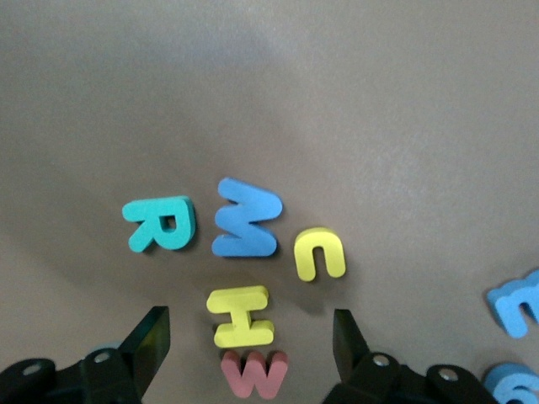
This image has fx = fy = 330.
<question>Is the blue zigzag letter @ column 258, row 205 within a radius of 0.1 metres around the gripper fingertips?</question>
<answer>Yes</answer>
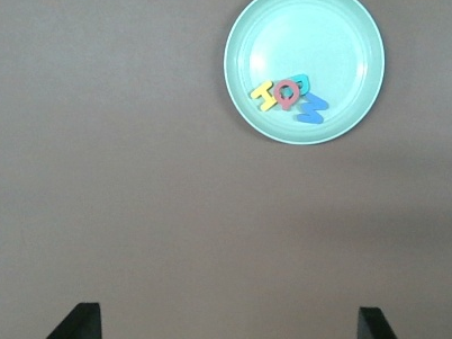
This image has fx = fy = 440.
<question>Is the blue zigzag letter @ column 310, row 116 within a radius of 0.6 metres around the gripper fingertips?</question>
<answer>Yes</answer>
